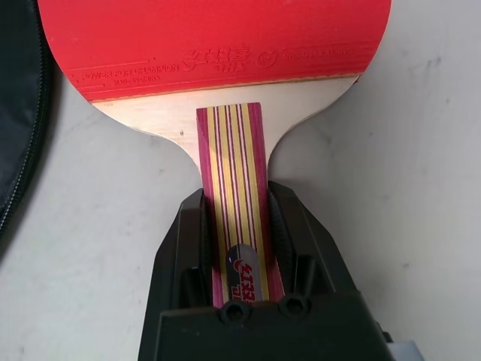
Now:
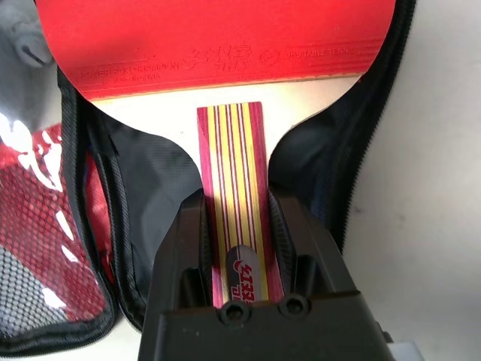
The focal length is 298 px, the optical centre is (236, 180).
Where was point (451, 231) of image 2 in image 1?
[51, 327]
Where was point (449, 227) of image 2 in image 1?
[50, 324]
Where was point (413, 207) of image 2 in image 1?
[23, 302]
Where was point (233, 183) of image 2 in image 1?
moved
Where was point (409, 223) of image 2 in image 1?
[19, 318]
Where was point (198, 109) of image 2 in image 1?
moved
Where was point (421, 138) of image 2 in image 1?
[33, 240]
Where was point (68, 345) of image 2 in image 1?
out of view
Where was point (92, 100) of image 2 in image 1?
moved
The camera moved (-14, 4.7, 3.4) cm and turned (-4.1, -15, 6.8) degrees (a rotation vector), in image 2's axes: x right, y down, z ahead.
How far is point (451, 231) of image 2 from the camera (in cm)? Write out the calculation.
Same point in image 1: (51, 327)
Lens distortion: small
Without the rotation = (51, 327) rotated by (4.1, 15, -6.8) degrees = (164, 301)
Parallax in x = 164 - 451 = -287 px
Pixels from centre = 164 - 236 = -72 px
Depth = (focal length * move right - pixels from centre * move ahead) / parallax = (298 * (-14) - (-72) * 3.4) / (-287) = (-4172 - (-244.8)) / (-287) = -3927.2 / (-287) = 13.7 cm
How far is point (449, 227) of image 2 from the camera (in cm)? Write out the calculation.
Same point in image 1: (50, 324)
Lens distortion: small
Without the rotation = (50, 324) rotated by (4.1, 15, -6.8) degrees = (163, 299)
Parallax in x = 163 - 449 = -286 px
Pixels from centre = 163 - 236 = -73 px
Depth = (focal length * move right - pixels from centre * move ahead) / parallax = (298 * (-14) - (-73) * 3.4) / (-286) = (-4172 - (-248.2)) / (-286) = -3923.8 / (-286) = 13.7 cm
